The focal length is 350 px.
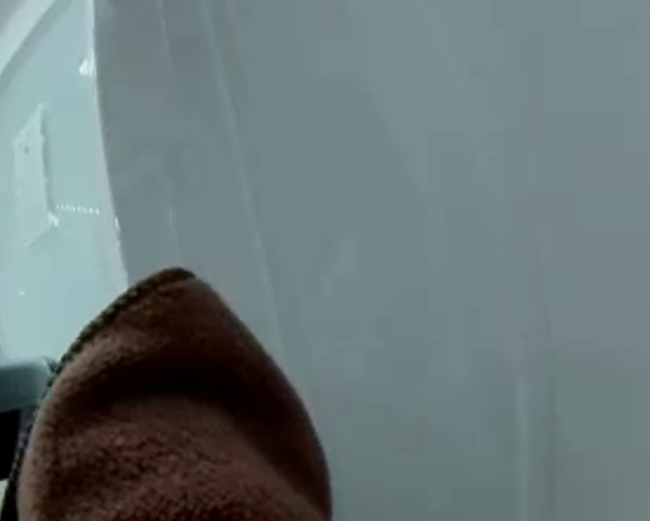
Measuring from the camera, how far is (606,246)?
8.01 inches

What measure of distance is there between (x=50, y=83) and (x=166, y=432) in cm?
207.5

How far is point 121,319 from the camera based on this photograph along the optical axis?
0.277ft

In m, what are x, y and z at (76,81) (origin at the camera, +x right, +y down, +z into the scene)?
(-1.011, -0.841, 1.346)

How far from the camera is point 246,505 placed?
0.222 feet

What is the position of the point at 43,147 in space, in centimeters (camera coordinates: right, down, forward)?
(-123.4, -60.3, 139.6)

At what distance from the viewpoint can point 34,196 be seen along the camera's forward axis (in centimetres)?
138.8

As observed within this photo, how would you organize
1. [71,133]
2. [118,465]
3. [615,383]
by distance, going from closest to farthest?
[118,465] < [615,383] < [71,133]

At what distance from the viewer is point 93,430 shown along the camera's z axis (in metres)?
0.068

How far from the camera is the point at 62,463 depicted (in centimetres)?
6.0

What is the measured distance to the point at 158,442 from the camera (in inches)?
2.79

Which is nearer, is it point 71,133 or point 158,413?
point 158,413

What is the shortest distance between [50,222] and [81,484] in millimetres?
1682

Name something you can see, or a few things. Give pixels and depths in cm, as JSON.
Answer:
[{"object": "cloth", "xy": [175, 479], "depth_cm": 6.5}]

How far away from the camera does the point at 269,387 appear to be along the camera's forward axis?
9.3 centimetres

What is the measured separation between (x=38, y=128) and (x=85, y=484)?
2018 mm

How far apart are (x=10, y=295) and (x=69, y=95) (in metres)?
1.018

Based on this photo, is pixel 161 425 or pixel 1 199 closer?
pixel 161 425
